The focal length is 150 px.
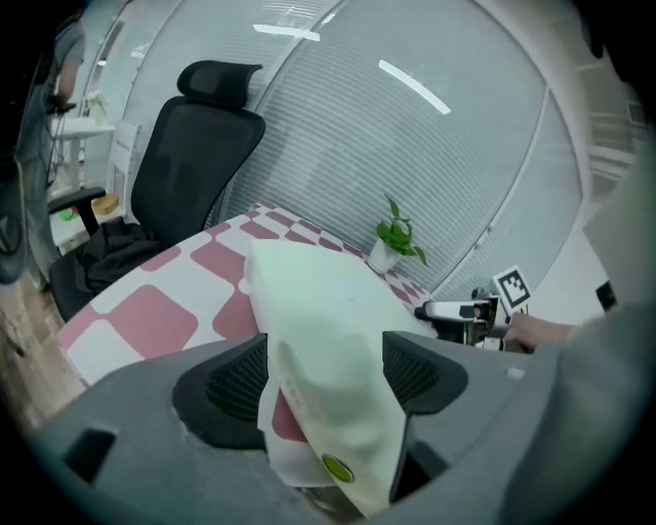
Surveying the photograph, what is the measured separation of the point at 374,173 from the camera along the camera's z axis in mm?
508

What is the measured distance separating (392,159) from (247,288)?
59.9 cm

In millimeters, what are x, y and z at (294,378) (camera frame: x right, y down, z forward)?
(-25, 86, 95)

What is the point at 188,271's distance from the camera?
0.158 m

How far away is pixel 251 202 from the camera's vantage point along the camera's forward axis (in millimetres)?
575

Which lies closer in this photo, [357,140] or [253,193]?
[357,140]

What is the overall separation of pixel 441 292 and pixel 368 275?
0.691 metres

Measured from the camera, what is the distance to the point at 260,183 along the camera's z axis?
541 millimetres

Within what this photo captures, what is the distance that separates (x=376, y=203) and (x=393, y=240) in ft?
0.588

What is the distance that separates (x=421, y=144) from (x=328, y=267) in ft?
1.950

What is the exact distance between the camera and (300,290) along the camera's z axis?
0.535 ft

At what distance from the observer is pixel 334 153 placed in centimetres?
48.4

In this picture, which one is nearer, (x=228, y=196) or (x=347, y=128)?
(x=347, y=128)

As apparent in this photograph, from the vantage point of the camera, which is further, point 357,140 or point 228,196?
point 228,196

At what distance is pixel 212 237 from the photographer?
231mm

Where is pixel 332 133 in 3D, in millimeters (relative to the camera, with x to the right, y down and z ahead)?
(13, -443, 452)

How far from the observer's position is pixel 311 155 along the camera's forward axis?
491mm

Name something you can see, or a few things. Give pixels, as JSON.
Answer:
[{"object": "small green snap", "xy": [338, 469]}]
